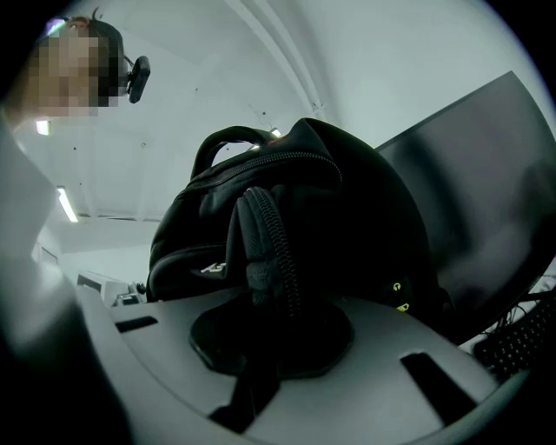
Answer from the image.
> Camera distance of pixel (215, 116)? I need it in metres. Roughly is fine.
1.70
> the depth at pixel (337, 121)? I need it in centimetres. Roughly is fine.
191
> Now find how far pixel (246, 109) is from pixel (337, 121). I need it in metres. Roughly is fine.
1.61
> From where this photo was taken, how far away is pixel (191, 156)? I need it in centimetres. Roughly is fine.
219
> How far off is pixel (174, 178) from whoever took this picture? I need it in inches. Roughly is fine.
97
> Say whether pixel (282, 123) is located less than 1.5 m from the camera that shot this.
no
